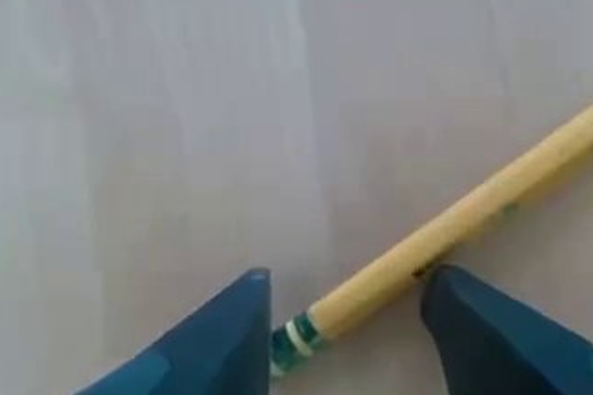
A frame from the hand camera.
Relative to the hand, does the yellow pencil near (582, 119) fall on the left or right? Right, that's it.
Report the yellow pencil near (582, 119)'s offset above or below the gripper's aim line in the tool frame. I need it in cm. Estimate: 3.4 cm up.
